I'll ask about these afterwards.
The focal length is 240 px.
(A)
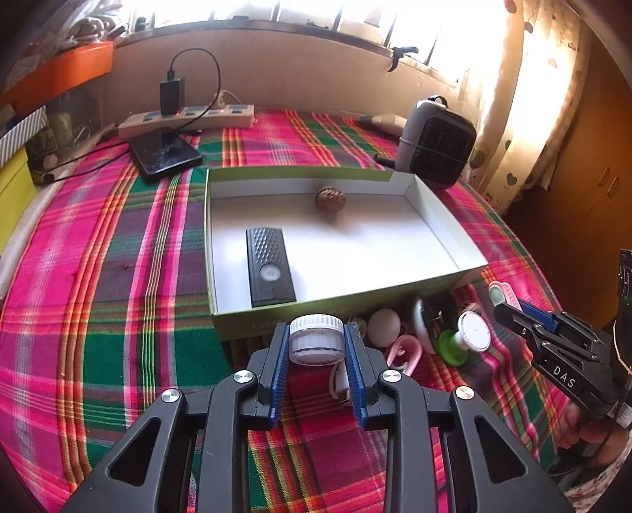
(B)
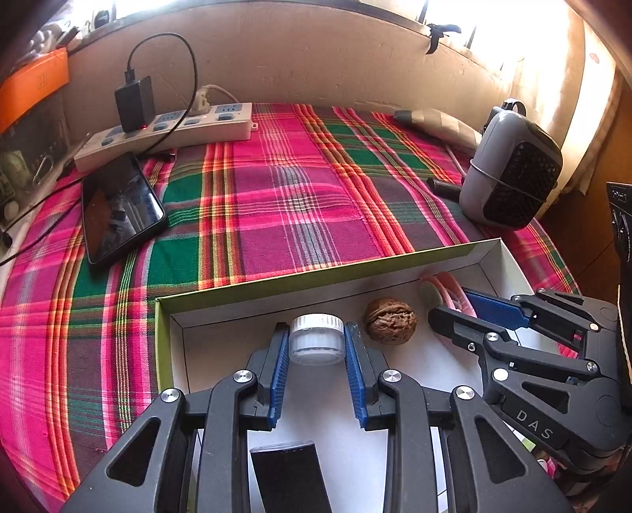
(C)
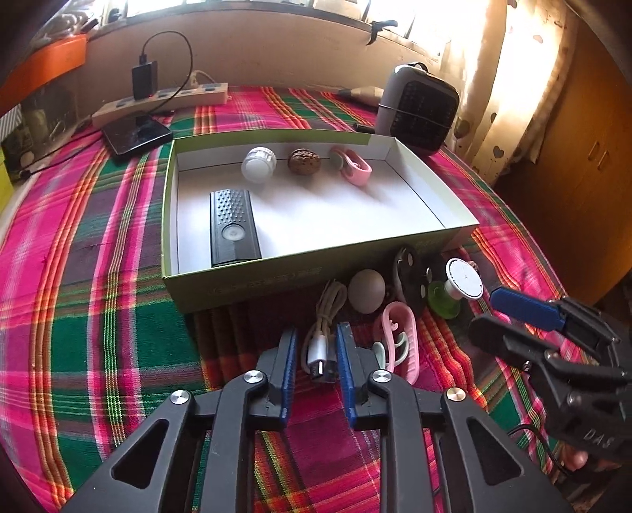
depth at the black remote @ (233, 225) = 5.2 inches
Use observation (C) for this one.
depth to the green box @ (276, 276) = 4.8 inches
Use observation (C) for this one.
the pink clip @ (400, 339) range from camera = 4.9 inches
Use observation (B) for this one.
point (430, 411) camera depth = 2.5 inches
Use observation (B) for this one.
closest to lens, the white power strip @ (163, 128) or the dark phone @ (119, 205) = The dark phone
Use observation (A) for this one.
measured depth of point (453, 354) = 6.3 inches
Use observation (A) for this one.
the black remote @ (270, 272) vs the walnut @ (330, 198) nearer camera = The black remote
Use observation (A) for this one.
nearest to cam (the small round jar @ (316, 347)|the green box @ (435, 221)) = The small round jar
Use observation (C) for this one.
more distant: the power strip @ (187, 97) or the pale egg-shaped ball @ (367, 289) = The power strip
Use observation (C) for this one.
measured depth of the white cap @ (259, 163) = 7.0 inches
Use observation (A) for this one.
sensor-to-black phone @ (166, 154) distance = 9.6 inches
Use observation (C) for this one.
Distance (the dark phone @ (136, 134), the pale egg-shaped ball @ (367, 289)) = 12.5 inches
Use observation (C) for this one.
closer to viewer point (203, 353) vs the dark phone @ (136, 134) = Point (203, 353)
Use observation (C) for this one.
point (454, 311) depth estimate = 6.3 inches
